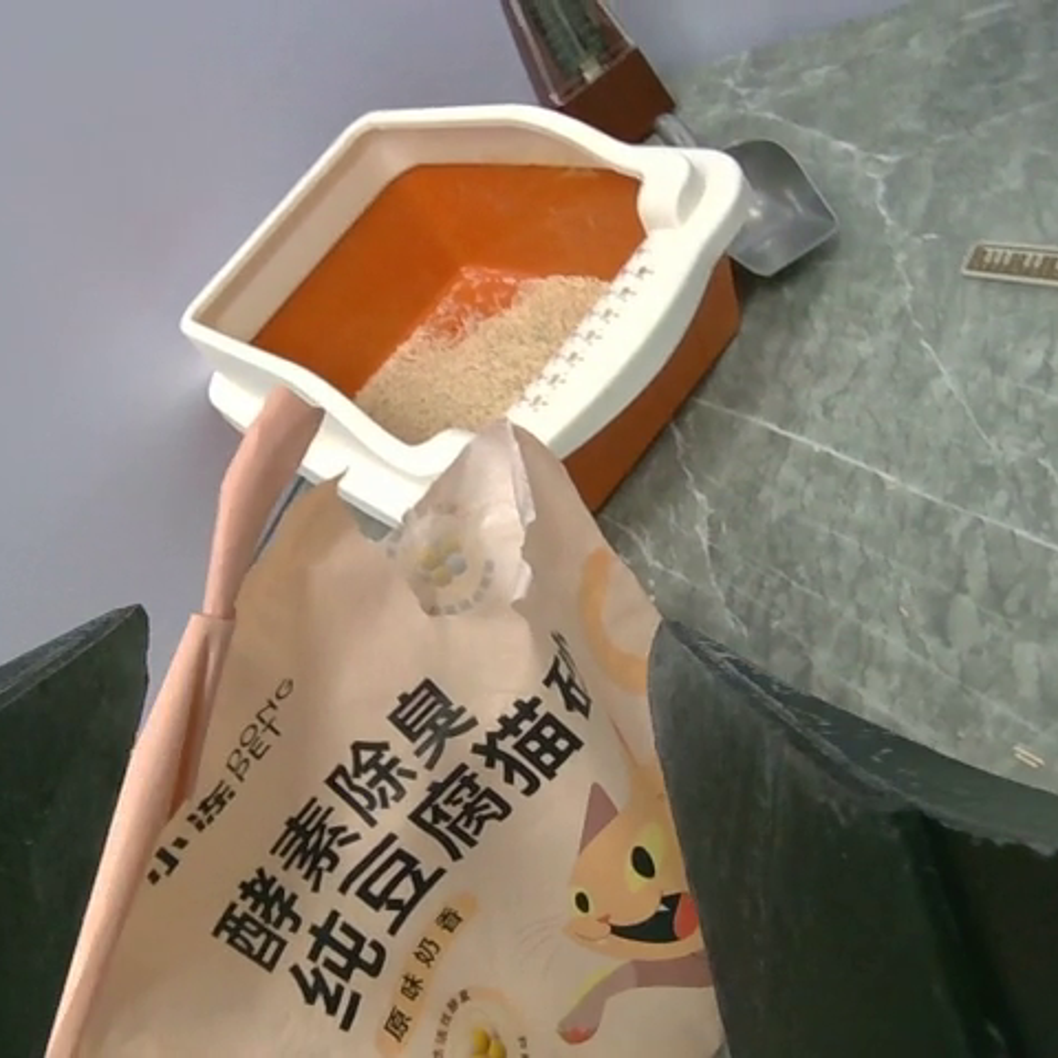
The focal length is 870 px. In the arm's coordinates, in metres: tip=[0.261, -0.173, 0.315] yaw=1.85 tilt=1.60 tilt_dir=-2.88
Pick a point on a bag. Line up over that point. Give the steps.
Bag: at (417, 858)
Going straight down, the gripper lands at: (858, 1001)
Gap right in the image ≈ -0.087 m
Gap up in the image ≈ 0.019 m
Image right, in the arm's axes = (cos(yaw), sin(yaw)) = (cos(1.85), sin(1.85)) = (-0.276, 0.961)
Image up, in the arm's axes = (-sin(yaw), cos(yaw)) = (-0.961, -0.276)
Move = gap right × image right + gap up × image up = -0.087 × (-0.276, 0.961) + 0.019 × (-0.961, -0.276) = (0.006, -0.089) m
Goal = tip + move = (0.261, -0.173) + (0.006, -0.089) = (0.267, -0.262) m
Distance to move = √(0.006² + (-0.089)²) = 0.089 m
Lined up to begin with (within 0.02 m)? 0.089 ≥ 0.02, so no
